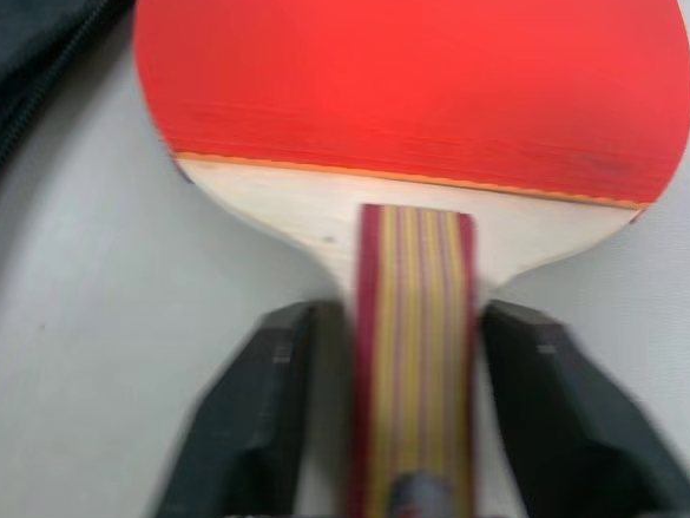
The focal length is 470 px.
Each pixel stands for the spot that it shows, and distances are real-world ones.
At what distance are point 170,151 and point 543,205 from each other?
0.08 metres

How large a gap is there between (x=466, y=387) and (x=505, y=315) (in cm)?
1.5

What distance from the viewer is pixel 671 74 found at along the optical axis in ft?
0.38

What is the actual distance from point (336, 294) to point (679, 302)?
0.287 ft

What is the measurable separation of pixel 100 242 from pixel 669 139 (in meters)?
0.14

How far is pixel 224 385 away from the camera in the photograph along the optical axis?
66 millimetres

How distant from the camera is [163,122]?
0.10 m

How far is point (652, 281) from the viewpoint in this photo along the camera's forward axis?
120 millimetres

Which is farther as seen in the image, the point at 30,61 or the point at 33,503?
the point at 30,61

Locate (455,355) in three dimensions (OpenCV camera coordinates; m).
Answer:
(0.020, 0.017, 0.084)

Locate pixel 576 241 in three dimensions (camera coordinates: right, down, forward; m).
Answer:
(0.051, -0.004, 0.103)

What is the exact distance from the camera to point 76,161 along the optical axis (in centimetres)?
11.3

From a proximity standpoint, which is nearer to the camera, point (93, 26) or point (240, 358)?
point (240, 358)

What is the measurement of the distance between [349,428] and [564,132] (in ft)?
0.27

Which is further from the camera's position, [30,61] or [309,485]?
[30,61]

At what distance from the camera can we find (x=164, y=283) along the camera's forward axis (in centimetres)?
10.5

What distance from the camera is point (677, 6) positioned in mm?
120

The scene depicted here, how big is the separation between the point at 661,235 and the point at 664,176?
0.02 metres

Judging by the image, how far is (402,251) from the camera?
0.09 meters

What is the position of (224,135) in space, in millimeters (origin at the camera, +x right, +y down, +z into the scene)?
(-26, -26, 100)

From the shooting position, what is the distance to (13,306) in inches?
3.94
